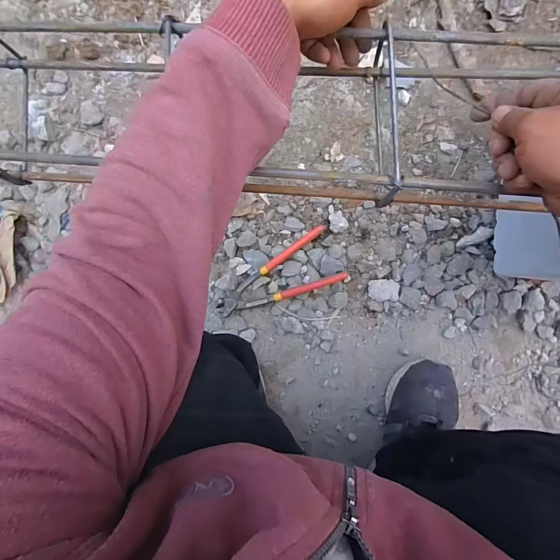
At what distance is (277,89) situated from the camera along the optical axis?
0.794 feet

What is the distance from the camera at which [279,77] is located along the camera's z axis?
0.240 meters

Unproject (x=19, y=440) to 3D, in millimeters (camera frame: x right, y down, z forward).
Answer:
(-115, 71, 149)

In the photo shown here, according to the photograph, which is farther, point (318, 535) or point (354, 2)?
point (354, 2)

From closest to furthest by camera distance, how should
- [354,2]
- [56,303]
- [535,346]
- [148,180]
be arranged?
[56,303] < [148,180] < [354,2] < [535,346]

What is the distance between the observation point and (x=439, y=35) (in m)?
0.280

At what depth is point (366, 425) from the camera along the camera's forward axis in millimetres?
567

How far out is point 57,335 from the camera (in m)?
0.180

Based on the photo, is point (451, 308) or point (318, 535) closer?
point (318, 535)

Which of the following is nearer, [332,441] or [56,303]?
[56,303]

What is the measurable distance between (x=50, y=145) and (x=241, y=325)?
0.464 meters

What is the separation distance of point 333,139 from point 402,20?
20.7 cm

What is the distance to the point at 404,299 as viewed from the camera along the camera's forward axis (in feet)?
1.826

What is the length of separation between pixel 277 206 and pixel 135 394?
1.366 ft

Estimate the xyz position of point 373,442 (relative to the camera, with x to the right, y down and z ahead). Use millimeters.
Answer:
(156, 272, 565)

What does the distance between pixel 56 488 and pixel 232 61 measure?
24.7cm

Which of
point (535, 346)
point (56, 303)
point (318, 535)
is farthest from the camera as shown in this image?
point (535, 346)

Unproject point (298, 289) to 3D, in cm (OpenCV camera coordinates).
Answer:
(3.0, 1.5, 54.8)

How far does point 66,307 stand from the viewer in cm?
18.9

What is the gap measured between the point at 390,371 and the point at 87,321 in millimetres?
486

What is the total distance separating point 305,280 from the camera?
572 millimetres

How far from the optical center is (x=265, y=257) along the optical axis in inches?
22.31

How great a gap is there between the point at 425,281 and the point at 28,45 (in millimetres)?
789
